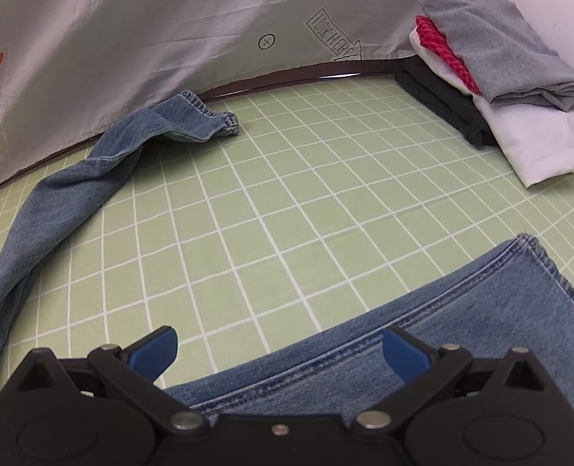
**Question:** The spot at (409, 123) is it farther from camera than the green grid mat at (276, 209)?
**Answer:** yes

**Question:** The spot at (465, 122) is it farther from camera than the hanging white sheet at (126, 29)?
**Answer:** yes

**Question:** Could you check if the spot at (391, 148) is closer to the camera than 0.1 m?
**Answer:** no

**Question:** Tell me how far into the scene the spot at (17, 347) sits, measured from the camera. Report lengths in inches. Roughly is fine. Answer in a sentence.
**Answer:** The spot at (17, 347) is at a depth of 8 in.

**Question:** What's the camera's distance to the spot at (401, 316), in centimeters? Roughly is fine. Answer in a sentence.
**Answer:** The camera is separated from the spot at (401, 316) by 21 cm.

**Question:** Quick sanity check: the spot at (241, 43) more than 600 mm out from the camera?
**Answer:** no

